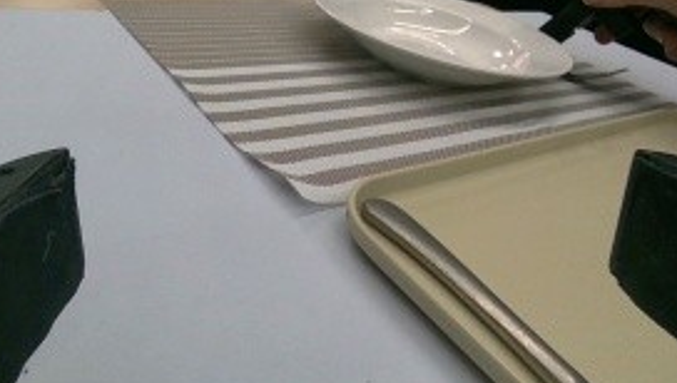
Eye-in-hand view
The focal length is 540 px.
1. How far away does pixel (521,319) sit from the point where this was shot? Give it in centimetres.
20.5
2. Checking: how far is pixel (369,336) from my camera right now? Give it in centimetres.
19.1
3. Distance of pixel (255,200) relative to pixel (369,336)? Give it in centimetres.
8.2
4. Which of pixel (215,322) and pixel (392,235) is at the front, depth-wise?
pixel (215,322)
